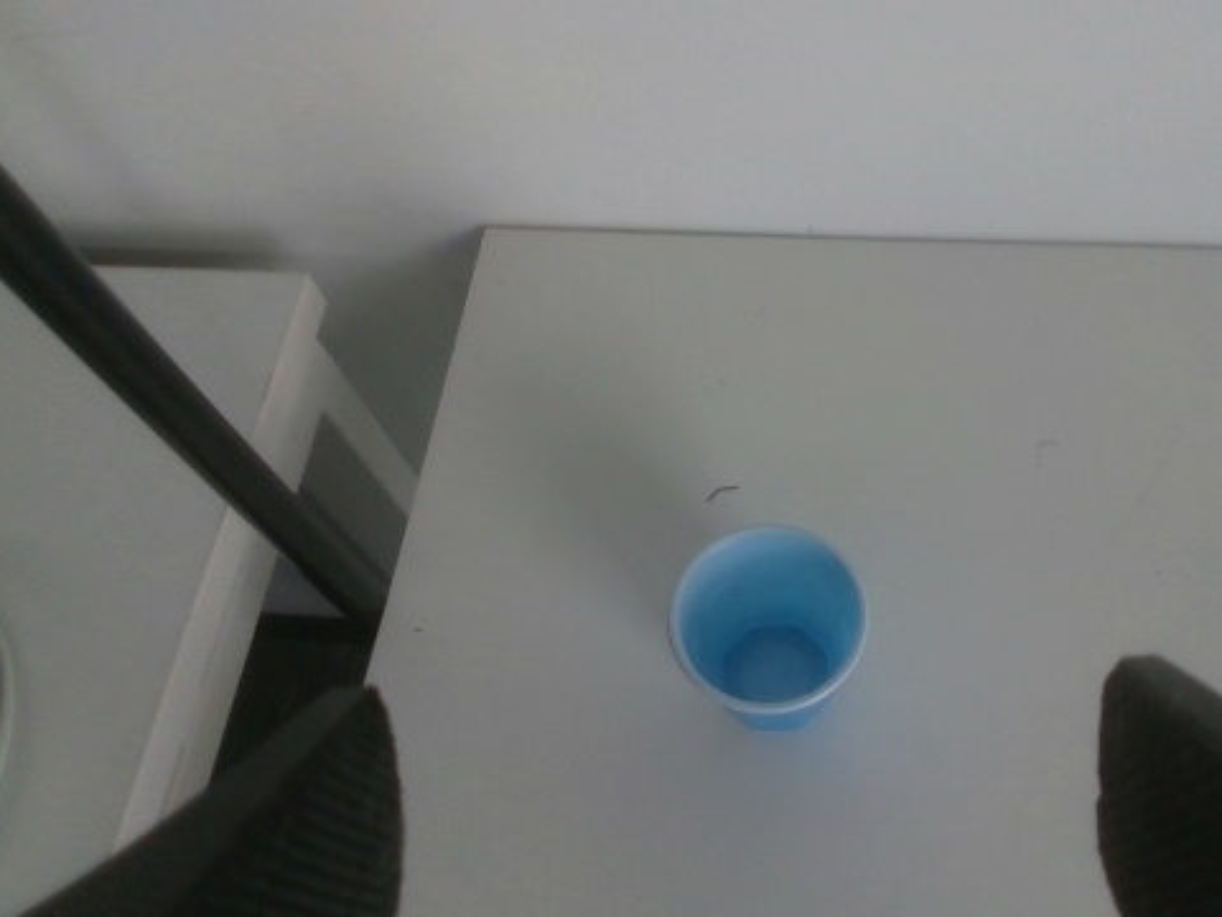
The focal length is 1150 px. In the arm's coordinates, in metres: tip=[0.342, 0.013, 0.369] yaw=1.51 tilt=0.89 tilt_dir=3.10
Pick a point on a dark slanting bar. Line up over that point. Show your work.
Dark slanting bar: pixel (138, 383)
Going straight down, the gripper lands: below the picture
Error right in the picture: about -0.192 m
Error up in the picture: about 0.172 m
Picture right, in the arm's axes = (cos(yaw), sin(yaw)) = (cos(1.51), sin(1.51)) = (0.061, 0.998)
Picture up, in the arm's axes = (-sin(yaw), cos(yaw)) = (-0.998, 0.061)
Move = error right * picture right + error up * picture up = -0.192 * (0.061, 0.998) + 0.172 * (-0.998, 0.061) = (-0.183, -0.181) m
New position = tip + move = (0.342, 0.013) + (-0.183, -0.181) = (0.159, -0.168) m
Distance to move = sqrt((-0.183)^2 + (-0.181)^2) = 0.257 m
Lined up already (within 0.02 m)? 0.257 >= 0.02, so no
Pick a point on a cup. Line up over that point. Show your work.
Cup: pixel (770, 630)
Going straight down, the gripper lands: below the picture
Error right in the picture: about 0.003 m
Error up in the picture: about 0.150 m
Picture right, in the arm's axes = (cos(yaw), sin(yaw)) = (cos(1.51), sin(1.51)) = (0.061, 0.998)
Picture up, in the arm's axes = (-sin(yaw), cos(yaw)) = (-0.998, 0.061)
Move = error right * picture right + error up * picture up = 0.003 * (0.061, 0.998) + 0.150 * (-0.998, 0.061) = (-0.150, 0.012) m
New position = tip + move = (0.342, 0.013) + (-0.150, 0.012) = (0.192, 0.025) m
Distance to move = sqrt((-0.150)^2 + 0.012^2) = 0.150 m
Lined up already (within 0.02 m)? 0.150 >= 0.02, so no
